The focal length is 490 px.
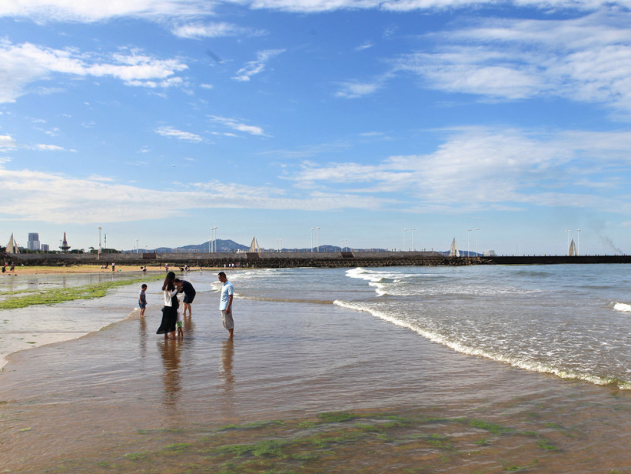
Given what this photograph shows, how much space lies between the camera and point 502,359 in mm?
10477

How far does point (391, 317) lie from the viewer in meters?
18.3

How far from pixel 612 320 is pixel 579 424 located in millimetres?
13100

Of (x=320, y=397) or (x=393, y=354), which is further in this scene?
(x=393, y=354)

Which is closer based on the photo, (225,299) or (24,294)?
(225,299)

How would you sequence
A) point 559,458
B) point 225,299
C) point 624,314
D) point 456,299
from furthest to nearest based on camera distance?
point 456,299 > point 624,314 > point 225,299 > point 559,458

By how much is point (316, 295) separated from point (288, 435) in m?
25.1

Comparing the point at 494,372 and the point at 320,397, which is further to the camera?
the point at 494,372

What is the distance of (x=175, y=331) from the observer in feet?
46.1

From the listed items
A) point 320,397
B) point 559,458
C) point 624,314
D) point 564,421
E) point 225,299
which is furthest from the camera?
point 624,314

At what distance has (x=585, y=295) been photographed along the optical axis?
1147 inches

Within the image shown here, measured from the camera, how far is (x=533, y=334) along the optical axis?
1397 cm

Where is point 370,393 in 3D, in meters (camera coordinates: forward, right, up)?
(7.80, 0.89, -2.54)

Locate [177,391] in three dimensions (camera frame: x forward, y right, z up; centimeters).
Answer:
(794, -222, -251)

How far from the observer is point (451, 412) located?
6.80m

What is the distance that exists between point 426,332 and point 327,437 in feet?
30.6

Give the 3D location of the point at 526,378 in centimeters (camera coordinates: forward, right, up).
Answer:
(887, 393, -263)

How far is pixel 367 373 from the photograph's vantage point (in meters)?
9.21

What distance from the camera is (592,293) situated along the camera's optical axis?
30.9 meters

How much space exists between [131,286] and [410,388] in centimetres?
3546

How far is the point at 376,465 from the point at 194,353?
7.25m

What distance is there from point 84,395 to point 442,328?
10.9 meters

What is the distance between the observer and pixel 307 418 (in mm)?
6525
